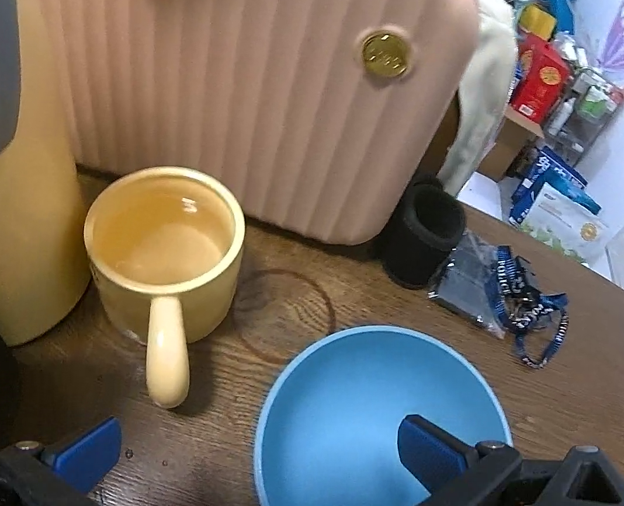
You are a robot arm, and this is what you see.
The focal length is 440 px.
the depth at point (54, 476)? 7.0 centimeters.
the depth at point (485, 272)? 39.0 centimeters.
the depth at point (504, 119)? 163.9 centimeters.
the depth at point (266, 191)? 32.2 centimeters.
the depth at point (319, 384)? 25.0 centimeters.
